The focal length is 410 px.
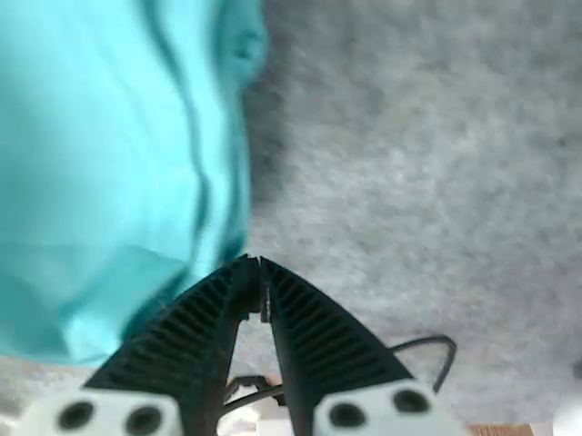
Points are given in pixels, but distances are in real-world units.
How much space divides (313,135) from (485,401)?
23.9 centimetres

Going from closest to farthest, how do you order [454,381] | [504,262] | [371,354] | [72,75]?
[371,354], [72,75], [504,262], [454,381]

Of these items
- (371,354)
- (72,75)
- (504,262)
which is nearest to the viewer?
(371,354)

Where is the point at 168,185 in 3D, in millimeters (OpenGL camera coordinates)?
(-39, 9, -140)

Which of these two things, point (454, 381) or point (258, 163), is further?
point (454, 381)

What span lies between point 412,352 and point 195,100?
0.592 feet

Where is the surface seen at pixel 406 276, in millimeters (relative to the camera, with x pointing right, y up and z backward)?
(53, -28, -181)

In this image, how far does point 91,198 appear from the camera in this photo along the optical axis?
14.7cm

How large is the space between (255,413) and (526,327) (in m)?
0.17

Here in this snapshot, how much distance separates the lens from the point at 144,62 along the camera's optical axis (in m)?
0.11

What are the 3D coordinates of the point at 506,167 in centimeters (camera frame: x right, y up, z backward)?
(7.5, 1.5, -14.1)

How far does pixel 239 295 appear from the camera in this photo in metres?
0.12

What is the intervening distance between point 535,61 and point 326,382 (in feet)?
0.34

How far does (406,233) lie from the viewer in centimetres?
16.3

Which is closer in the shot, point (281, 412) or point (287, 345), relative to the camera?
point (287, 345)

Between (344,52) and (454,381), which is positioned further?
(454,381)

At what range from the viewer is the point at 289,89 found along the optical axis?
0.12 m

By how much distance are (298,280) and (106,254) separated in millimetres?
84

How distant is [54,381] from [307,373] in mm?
234

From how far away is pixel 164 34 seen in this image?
10.6cm

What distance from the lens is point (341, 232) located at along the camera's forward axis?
0.534ft

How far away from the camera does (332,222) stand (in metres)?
0.16

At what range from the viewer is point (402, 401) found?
7.9 cm
